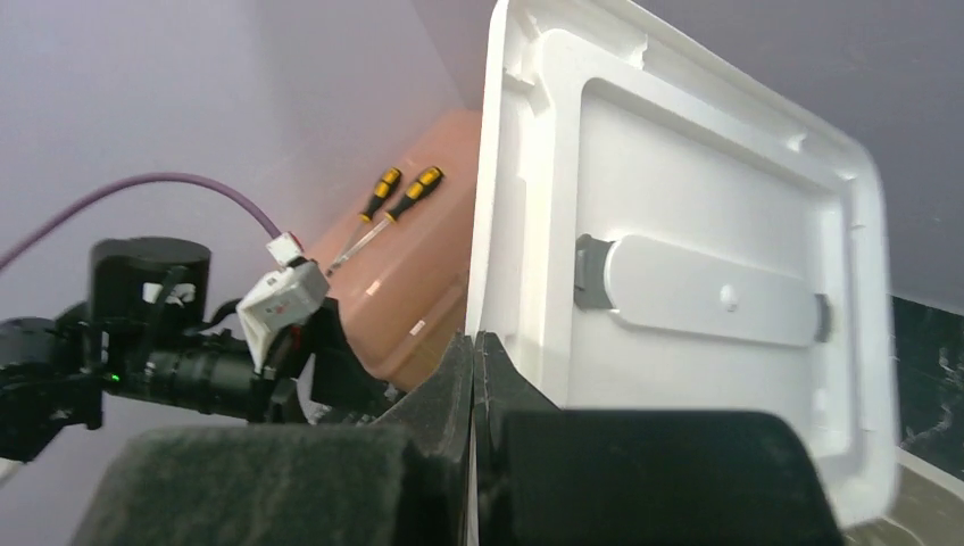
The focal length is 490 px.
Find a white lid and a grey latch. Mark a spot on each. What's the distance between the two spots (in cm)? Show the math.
White lid: at (647, 154), depth ≈ 20.4 cm
Grey latch: at (590, 296), depth ≈ 17.9 cm
Gap across the image ≈ 6.5 cm
Depth gap = 20.4 - 17.9 = 2.5 cm
Straight-line distance = √(gap across the image² + depth gap²) = √(6.5² + 2.5²) = 7.0 cm
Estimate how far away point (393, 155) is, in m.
0.815
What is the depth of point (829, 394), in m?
0.246
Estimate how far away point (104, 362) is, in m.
0.337
